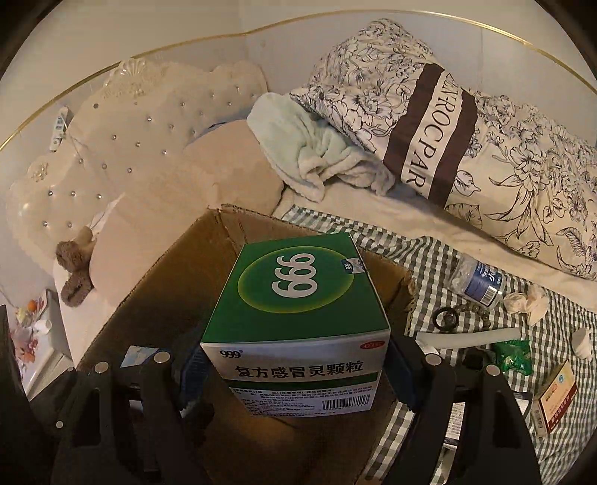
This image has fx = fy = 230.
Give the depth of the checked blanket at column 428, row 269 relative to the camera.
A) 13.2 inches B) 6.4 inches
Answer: A)
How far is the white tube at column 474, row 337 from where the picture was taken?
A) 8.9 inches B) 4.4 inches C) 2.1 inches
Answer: A)
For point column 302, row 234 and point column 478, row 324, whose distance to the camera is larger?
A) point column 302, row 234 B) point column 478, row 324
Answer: B)
